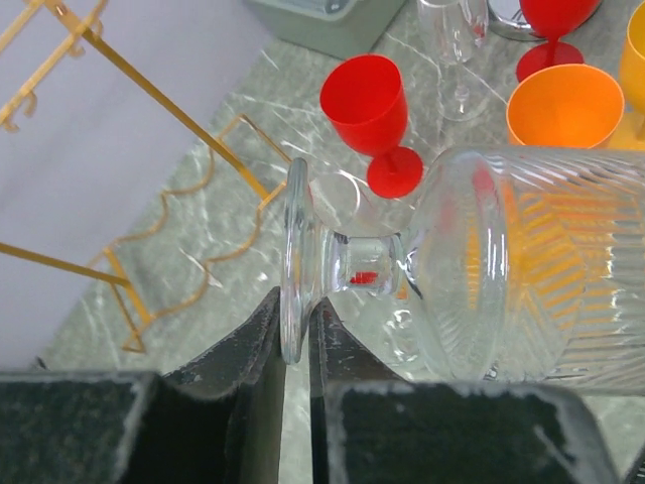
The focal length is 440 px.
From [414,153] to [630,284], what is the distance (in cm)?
48.6

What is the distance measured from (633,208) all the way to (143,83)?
447 mm

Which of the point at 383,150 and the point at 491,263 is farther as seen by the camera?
the point at 383,150

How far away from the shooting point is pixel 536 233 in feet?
0.34

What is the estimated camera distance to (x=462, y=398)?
0.03m

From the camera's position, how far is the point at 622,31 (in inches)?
20.47

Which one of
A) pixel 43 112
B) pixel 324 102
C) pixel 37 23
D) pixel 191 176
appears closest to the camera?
pixel 324 102

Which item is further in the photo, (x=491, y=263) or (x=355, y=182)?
(x=355, y=182)

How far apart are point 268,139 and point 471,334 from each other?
60.4 centimetres

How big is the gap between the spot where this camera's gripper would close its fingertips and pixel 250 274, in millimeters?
459

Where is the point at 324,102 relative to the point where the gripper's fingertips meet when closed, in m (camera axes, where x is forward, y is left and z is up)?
(0.290, -0.009, 0.159)

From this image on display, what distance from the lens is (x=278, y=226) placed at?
609mm

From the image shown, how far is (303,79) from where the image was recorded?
68.5 centimetres

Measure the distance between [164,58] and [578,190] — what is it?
65.1cm

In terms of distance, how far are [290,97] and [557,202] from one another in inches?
24.59

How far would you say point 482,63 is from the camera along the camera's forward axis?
1.893 ft

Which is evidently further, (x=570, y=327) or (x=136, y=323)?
(x=136, y=323)

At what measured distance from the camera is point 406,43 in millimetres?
633

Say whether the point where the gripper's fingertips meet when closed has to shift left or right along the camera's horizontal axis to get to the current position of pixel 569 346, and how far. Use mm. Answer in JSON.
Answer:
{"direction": "right", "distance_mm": 64}

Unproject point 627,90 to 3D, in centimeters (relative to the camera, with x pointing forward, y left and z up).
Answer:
(37.7, -26.5, 13.2)

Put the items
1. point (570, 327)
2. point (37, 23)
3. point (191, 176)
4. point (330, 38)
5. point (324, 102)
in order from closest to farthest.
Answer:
point (570, 327) < point (324, 102) < point (37, 23) < point (330, 38) < point (191, 176)

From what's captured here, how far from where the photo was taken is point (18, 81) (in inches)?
20.21

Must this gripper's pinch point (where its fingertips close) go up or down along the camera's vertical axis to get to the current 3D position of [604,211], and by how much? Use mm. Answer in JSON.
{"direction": "up", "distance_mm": 26}

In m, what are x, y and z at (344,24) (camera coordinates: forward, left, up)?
(0.566, -0.028, 0.283)

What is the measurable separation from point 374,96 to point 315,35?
227 mm

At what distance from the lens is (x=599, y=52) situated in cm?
52.2

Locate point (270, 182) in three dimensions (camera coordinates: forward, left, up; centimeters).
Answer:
(64.0, 7.6, 8.8)
